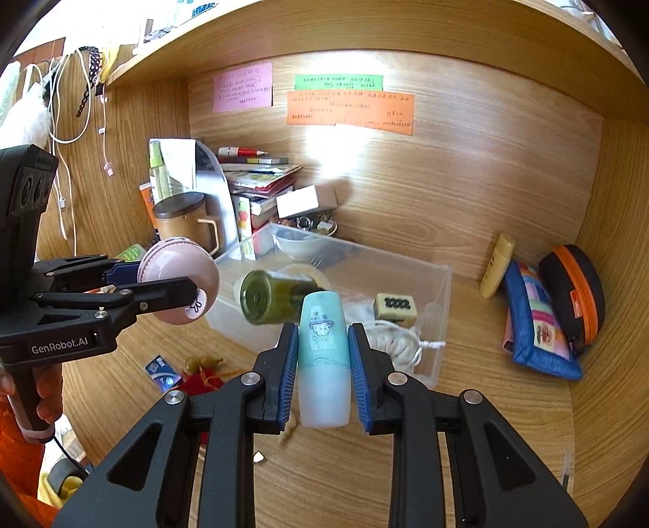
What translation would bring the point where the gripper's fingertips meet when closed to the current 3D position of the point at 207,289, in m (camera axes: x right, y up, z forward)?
(-0.078, 0.023, 0.029)

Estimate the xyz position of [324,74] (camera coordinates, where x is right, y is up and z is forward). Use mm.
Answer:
(7, 302, 303)

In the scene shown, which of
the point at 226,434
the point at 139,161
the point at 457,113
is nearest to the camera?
the point at 226,434

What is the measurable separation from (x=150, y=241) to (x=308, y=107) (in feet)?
1.348

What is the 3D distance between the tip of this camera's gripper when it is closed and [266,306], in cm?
5.7

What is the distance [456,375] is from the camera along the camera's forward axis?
0.232 metres

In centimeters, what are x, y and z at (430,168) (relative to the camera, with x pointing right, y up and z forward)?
(16.4, 15.0, 32.4)

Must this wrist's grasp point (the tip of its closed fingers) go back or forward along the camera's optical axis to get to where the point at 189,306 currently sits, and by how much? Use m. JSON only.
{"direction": "forward", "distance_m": 0.020}

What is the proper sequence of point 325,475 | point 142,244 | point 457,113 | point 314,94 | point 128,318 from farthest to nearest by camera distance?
1. point 142,244
2. point 314,94
3. point 457,113
4. point 325,475
5. point 128,318

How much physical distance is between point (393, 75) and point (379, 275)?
28.9 cm

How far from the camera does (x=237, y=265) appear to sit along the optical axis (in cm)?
31.4

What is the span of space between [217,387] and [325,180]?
34.7 cm

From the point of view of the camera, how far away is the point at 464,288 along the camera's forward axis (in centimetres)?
35.7

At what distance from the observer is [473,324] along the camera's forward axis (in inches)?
11.58

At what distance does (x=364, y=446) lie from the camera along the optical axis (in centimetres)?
17.8

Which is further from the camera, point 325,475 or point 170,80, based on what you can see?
point 170,80

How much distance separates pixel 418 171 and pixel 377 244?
0.144m

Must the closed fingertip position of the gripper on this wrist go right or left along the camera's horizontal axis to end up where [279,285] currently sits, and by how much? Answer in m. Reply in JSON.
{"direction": "left", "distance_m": 0.030}

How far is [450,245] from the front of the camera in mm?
368

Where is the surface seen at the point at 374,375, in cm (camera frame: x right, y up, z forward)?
(1.9, -3.7, 8.0)

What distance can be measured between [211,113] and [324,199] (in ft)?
1.061

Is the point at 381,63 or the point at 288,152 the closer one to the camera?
the point at 381,63

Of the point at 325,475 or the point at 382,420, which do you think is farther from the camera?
the point at 325,475

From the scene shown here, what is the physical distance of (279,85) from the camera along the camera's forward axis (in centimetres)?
33.8

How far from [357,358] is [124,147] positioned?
0.520m

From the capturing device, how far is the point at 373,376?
3.16 inches

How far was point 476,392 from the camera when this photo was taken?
63mm
